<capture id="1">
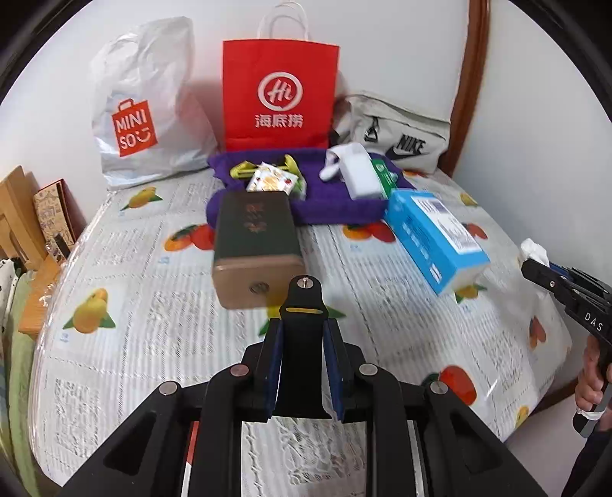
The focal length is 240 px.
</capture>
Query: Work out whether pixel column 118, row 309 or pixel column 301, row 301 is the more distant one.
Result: pixel column 118, row 309
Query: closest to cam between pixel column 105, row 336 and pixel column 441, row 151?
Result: pixel column 105, row 336
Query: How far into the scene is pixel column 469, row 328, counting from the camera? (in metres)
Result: ~0.230 meters
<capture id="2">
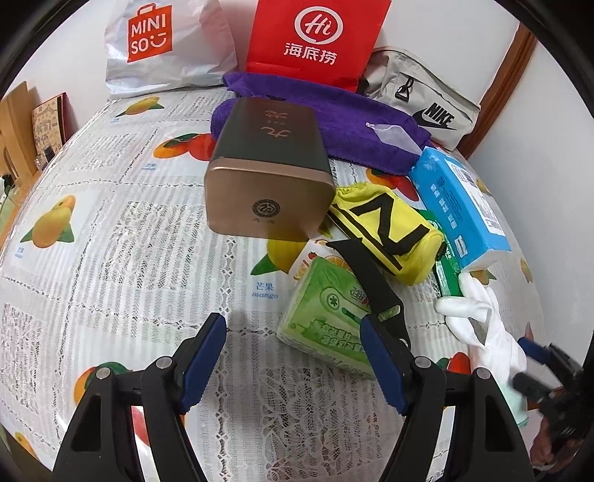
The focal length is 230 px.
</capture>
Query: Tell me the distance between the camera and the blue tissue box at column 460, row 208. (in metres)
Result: ~0.197 meters
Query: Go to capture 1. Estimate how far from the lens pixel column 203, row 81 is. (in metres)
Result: ~0.384 meters
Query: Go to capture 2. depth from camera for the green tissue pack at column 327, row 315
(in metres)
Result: ~0.121 meters
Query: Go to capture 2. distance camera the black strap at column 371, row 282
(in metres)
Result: ~0.138 meters
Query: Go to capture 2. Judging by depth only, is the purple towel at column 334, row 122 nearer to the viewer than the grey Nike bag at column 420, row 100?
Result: yes
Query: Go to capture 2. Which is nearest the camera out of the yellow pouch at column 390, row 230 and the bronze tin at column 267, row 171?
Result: the bronze tin
